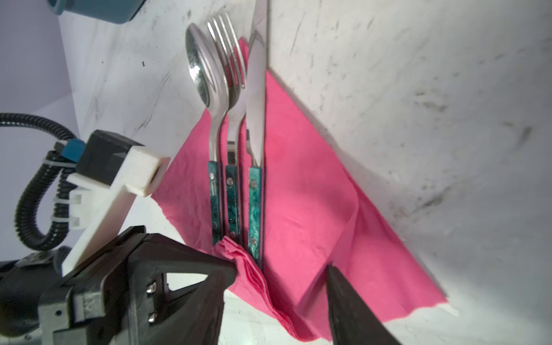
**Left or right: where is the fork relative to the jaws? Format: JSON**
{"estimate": "left"}

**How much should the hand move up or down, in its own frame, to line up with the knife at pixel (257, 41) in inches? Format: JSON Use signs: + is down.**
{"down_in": -4}

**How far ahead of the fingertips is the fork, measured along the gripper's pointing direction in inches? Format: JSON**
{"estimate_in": 5}

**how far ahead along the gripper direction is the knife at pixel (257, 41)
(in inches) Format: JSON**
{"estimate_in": 4}

